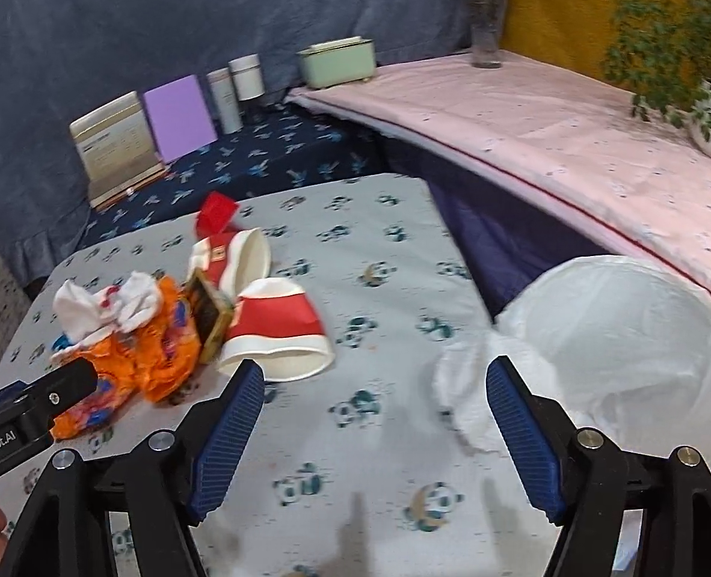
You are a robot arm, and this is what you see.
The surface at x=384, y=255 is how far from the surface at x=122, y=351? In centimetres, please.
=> 29 cm.
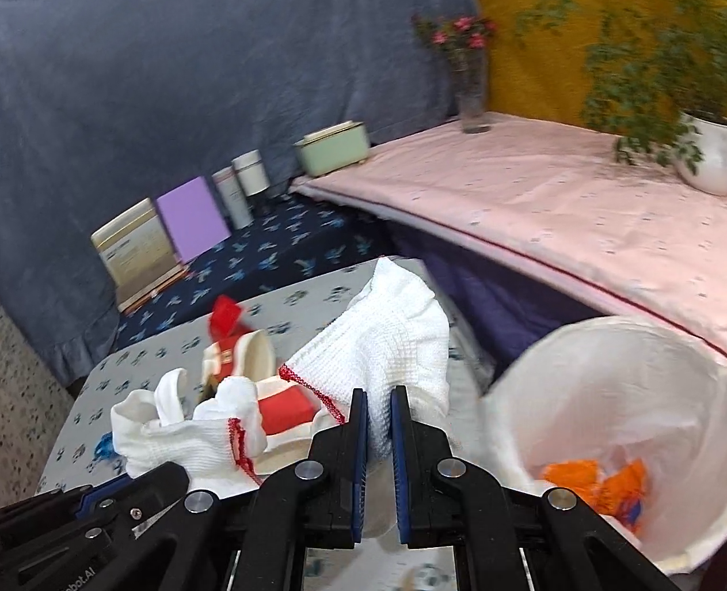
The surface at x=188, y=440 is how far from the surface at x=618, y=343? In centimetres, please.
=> 37 cm.
